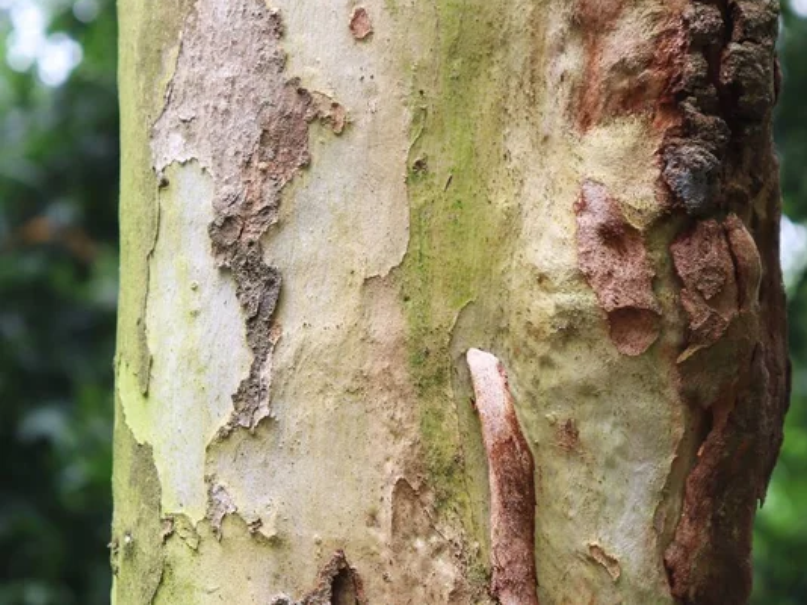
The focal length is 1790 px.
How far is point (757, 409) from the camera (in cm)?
94.1
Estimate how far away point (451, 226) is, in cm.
92.8
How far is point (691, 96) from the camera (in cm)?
92.1
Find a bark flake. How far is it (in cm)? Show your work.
Position in the image: (617, 268)
Endpoints: (588, 180), (644, 351)
Span in pixels = sqrt((644 - 588)^2 + (351 - 180)^2) = 180 px
Actual span: about 9.1 cm
Distance from the camera = focal length * actual span / span in pixels = 1790 * 9.1 / 180 = 90.5 cm
